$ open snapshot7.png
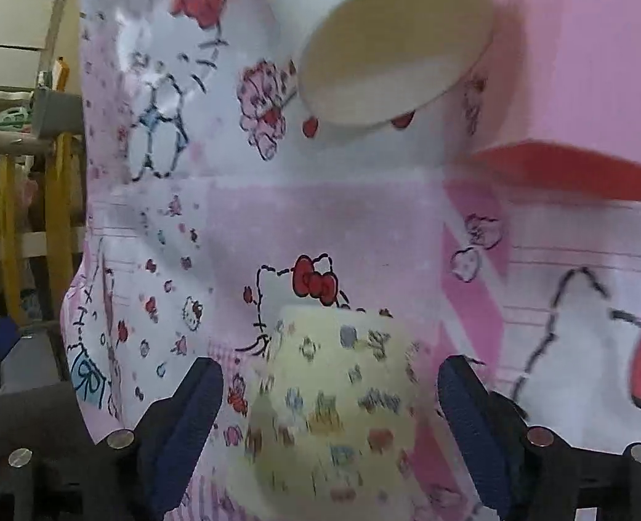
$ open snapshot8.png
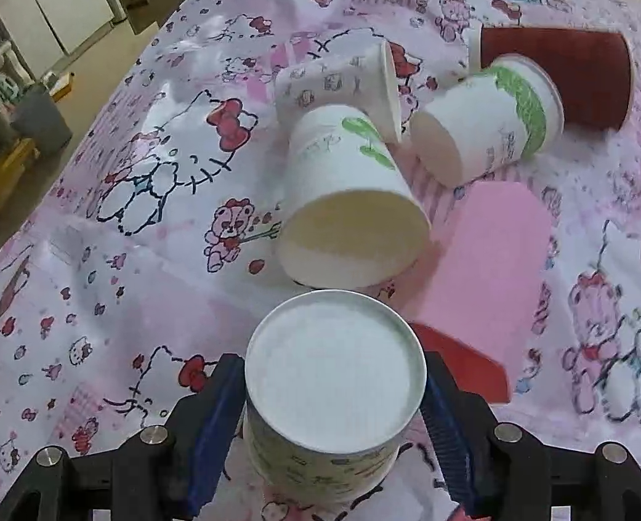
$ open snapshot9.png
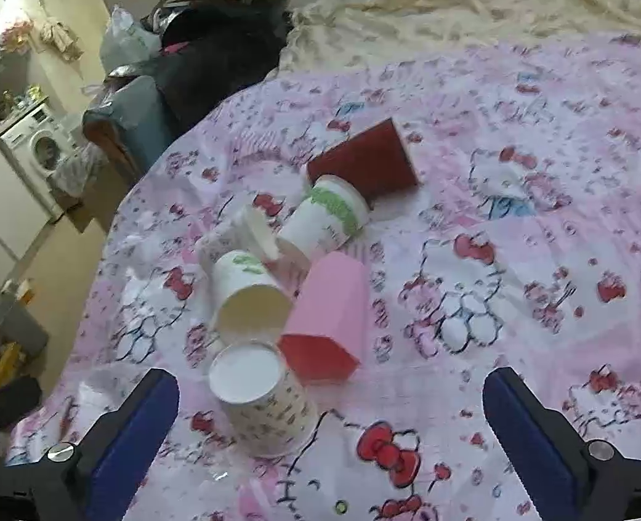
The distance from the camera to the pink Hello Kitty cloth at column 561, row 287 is 28.7 centimeters.
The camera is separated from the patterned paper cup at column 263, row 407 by 22.7 centimeters.
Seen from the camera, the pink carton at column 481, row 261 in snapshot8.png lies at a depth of 14.5 centimeters.
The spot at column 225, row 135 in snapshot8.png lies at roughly 26.7 centimeters from the camera.
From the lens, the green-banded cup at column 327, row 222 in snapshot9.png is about 37.3 centimeters away.
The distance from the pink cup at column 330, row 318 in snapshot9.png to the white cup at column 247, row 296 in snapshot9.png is 7.5 centimeters.
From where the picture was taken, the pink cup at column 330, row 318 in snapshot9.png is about 27.8 centimeters away.
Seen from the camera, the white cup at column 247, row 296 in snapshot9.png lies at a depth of 30.8 centimeters.
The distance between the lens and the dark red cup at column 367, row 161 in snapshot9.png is 40.9 centimeters.
